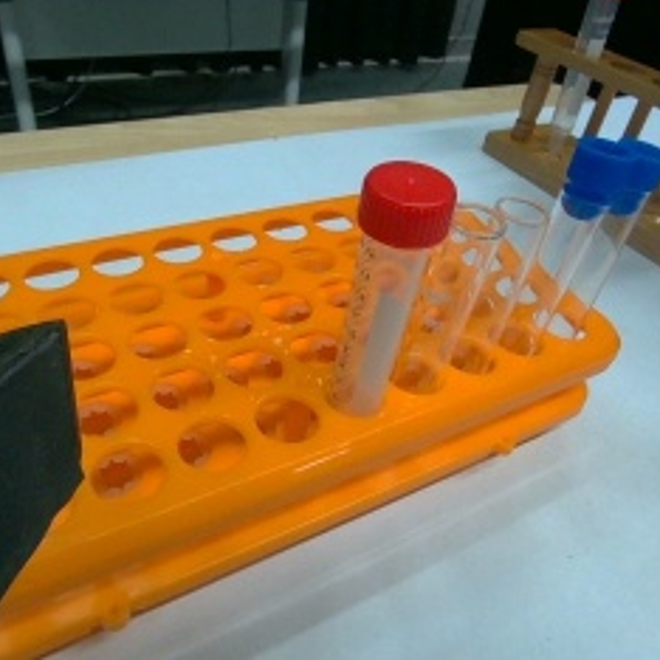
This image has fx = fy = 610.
[request] Which way, left or right, should the red screw cap seen at <407, 196> be dragged across the image to reach the orange rack seen at <229, 466>?
a: left b: right
[reply] a
[request] In this photo, would you say the red screw cap seen at <407, 196> is down or up from the orange rack seen at <229, 466>?
a: up b: down
[reply] a
[request] Considering only width, is the red screw cap seen at <407, 196> too wide to pass between fingers opened to 1.9 in?
a: Yes b: No
[reply] b
